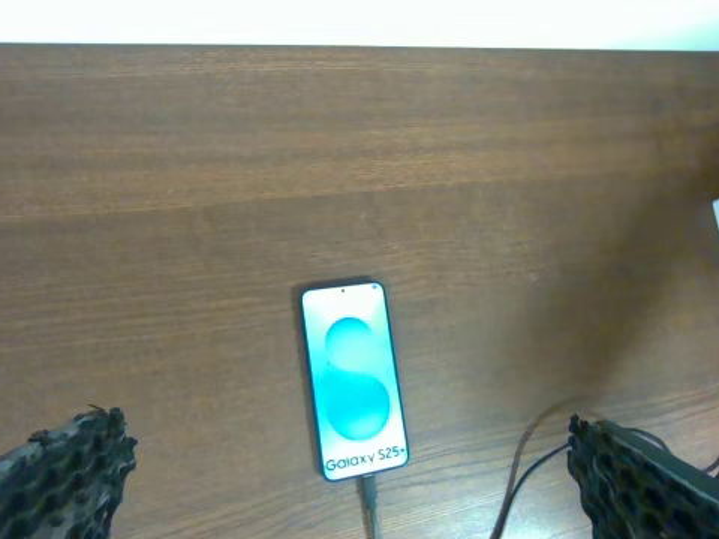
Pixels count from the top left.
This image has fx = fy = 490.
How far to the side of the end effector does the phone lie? Left by 0.5 centimetres
